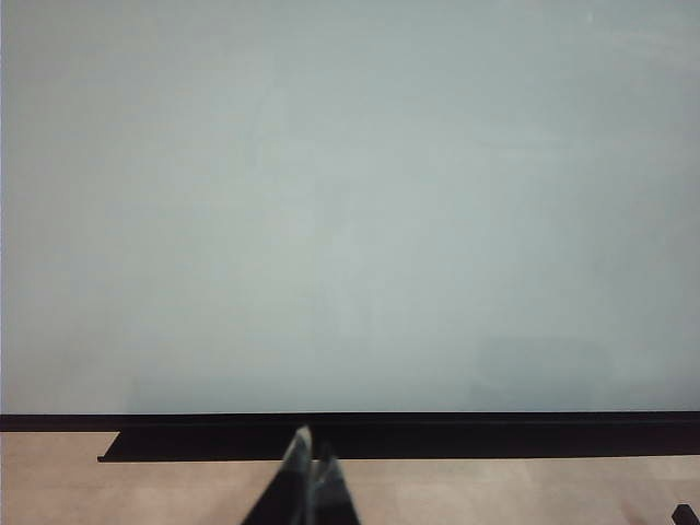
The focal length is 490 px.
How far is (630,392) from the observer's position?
2.000 ft

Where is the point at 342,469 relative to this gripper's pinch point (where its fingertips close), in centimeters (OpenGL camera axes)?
(-0.8, -17.8, -42.8)

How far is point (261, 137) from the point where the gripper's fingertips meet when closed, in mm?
415

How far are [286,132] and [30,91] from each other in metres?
0.230

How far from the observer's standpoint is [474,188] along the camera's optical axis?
0.499 meters

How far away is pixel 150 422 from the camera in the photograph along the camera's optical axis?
22.62 inches

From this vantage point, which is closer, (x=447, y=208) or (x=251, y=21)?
(x=251, y=21)

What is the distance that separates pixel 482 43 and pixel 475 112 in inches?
2.33

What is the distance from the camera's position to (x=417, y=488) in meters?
0.504

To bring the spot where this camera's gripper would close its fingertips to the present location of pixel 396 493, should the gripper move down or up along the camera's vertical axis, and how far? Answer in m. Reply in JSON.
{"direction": "down", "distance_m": 0.192}

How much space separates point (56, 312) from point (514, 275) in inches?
19.41

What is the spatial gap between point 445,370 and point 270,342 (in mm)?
206

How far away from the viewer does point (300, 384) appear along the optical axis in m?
0.584

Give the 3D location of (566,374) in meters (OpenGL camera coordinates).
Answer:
(0.247, -0.132, -0.595)

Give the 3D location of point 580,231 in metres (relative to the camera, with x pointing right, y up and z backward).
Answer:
(0.231, 0.034, -0.522)

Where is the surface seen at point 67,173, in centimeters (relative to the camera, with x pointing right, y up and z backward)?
(-27.8, 8.6, -47.5)

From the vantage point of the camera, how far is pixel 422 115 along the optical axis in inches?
18.44

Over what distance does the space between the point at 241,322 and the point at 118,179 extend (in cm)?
18.9

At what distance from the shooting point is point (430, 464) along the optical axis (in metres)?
0.530

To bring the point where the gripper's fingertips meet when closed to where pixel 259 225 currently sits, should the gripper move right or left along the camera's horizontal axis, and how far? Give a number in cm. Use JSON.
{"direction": "left", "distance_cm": 9.2}

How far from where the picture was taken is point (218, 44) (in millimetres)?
438

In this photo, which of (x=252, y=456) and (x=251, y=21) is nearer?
(x=251, y=21)

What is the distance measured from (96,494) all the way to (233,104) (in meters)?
0.402

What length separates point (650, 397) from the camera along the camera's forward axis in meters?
0.615

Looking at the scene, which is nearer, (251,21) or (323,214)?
(251,21)
